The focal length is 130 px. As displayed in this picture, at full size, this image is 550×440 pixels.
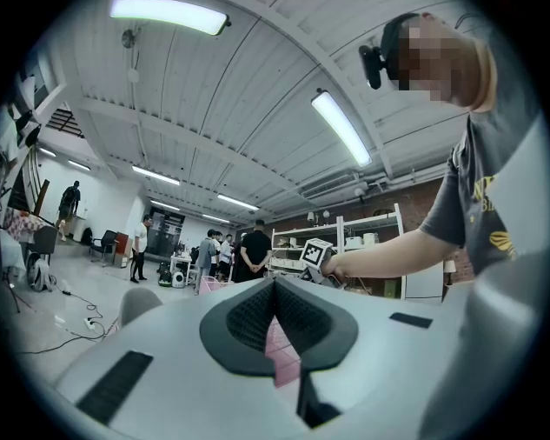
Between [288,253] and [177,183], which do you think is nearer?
[177,183]

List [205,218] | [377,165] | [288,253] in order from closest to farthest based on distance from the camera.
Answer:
[377,165] < [288,253] < [205,218]

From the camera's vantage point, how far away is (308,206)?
3.913m

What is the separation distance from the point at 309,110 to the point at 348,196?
2062mm

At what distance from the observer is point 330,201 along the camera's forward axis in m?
3.125

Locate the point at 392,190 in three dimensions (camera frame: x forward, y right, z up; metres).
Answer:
(2.080, 2.360, 0.593)

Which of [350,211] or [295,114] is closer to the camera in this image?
[295,114]

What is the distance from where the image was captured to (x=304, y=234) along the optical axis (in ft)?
10.773

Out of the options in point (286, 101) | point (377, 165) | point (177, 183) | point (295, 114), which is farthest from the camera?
point (177, 183)

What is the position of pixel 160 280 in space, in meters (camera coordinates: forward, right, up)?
(2.501, -2.884, -1.543)

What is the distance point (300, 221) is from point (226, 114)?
3.342 meters

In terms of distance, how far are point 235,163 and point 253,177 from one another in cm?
81.6

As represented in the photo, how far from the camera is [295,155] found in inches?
86.06

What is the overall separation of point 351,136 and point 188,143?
238.9cm

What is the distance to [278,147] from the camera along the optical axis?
6.741 ft

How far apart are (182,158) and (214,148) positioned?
109.0cm

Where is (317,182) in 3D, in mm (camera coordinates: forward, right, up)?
(2864, 980, 870)

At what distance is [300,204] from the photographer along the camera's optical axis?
4.138m

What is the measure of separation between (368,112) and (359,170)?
1.245m

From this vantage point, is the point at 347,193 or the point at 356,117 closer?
the point at 356,117

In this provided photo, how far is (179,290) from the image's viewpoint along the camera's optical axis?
264.5 cm

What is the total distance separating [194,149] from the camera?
213.2 cm

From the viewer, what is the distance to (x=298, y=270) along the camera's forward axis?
111.57 inches
